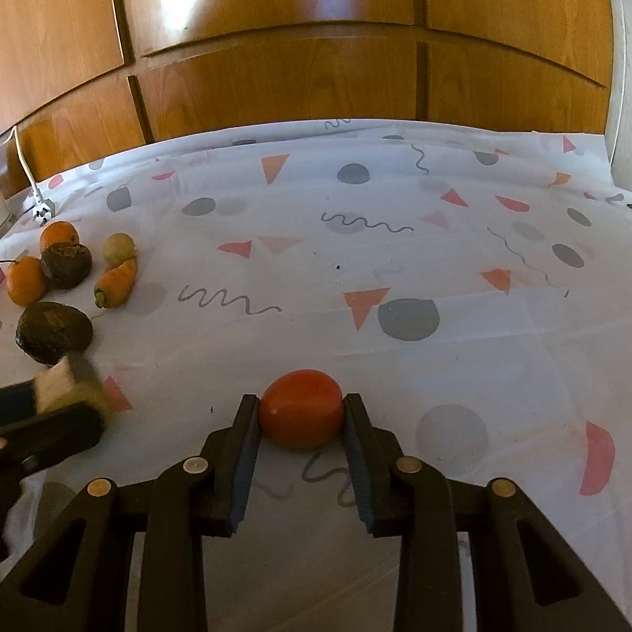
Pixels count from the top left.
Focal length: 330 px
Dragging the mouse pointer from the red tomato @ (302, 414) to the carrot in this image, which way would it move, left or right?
left
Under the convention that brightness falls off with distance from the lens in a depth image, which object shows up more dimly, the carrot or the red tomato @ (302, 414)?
the carrot
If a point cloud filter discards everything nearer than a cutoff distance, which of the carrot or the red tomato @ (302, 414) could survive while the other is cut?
the carrot
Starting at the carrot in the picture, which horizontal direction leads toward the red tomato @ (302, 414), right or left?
right
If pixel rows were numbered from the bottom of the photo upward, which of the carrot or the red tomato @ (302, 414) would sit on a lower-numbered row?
the red tomato
